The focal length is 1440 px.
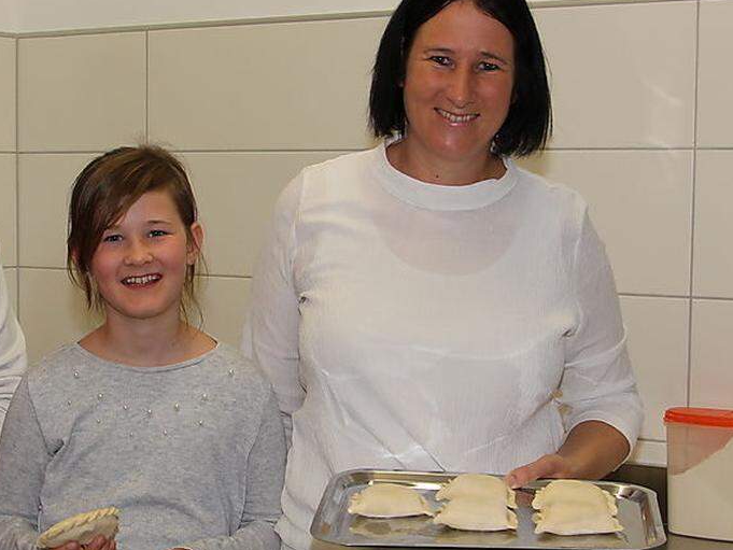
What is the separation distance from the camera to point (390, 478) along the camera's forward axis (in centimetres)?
161

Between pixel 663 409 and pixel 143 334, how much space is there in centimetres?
100

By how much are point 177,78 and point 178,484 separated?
1.27 metres

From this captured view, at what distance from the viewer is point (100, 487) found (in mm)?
1652

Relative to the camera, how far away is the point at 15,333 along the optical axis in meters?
1.95

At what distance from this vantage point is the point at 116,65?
2811 millimetres

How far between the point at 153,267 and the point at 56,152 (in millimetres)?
1291

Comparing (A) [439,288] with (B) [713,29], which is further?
(B) [713,29]

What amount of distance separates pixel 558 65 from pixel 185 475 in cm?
108

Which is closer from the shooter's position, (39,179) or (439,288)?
(439,288)

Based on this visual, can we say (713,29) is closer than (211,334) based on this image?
Yes

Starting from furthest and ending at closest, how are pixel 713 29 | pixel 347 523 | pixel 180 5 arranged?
pixel 180 5 → pixel 713 29 → pixel 347 523

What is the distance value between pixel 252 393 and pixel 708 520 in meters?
0.91

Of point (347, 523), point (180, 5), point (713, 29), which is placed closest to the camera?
point (347, 523)

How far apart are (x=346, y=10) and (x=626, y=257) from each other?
2.22ft

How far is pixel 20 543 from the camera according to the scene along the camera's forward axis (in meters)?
1.59

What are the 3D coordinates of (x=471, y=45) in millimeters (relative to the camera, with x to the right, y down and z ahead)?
(121, -264, 1675)

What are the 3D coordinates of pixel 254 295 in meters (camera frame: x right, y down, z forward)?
(-0.14, 0.03, 1.82)

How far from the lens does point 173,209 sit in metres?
1.72

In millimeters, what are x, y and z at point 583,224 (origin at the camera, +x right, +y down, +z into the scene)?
(258, -60, 1736)

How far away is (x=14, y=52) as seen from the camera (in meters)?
2.91

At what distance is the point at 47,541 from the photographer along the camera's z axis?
58.4 inches

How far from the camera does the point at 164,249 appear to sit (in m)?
1.69
